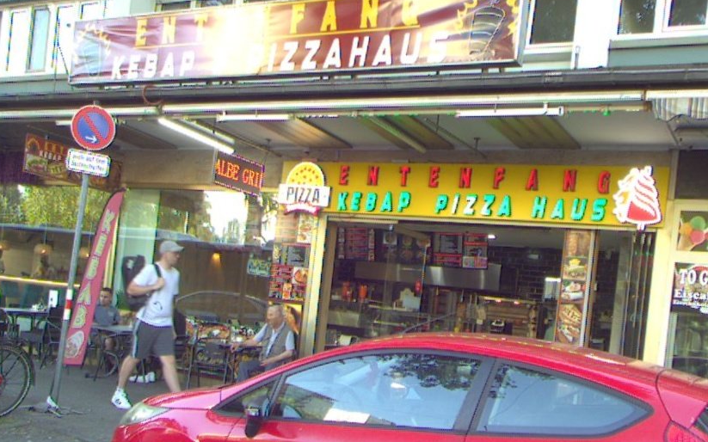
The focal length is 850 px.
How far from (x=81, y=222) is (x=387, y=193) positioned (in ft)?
42.0

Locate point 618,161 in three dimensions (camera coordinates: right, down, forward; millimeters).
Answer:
(2935, -621, 9621)

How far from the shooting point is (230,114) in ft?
31.9

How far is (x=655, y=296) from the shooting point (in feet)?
30.1

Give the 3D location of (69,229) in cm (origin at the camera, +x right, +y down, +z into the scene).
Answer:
(-741, 22, 2212)

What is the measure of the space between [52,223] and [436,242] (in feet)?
39.7

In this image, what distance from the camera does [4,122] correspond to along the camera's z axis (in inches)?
459

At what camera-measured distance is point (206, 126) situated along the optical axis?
10951 millimetres

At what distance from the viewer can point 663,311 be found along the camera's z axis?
9096mm

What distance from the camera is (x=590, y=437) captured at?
3828 millimetres

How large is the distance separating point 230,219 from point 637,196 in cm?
568

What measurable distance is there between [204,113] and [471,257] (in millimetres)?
5642

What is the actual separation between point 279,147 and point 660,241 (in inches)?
202

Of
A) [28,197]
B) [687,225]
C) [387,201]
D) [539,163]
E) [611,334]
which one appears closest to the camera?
[687,225]

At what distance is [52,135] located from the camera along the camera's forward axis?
12.0 meters

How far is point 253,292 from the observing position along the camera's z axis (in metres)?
15.5

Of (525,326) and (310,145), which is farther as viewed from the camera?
(525,326)

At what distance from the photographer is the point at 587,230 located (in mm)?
9667

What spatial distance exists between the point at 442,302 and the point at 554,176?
22.5ft

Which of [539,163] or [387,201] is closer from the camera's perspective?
[539,163]

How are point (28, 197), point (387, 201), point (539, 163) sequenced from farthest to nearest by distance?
1. point (28, 197)
2. point (387, 201)
3. point (539, 163)

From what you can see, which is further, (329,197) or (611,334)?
(611,334)

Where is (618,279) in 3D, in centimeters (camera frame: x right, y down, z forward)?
(401, 86, 1295)
